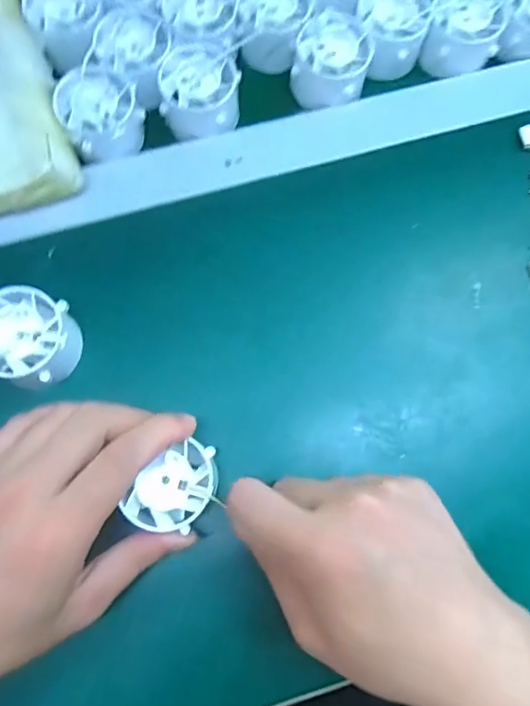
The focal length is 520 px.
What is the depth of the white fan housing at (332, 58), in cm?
34.5
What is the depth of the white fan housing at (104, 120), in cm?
33.3
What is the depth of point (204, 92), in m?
0.329
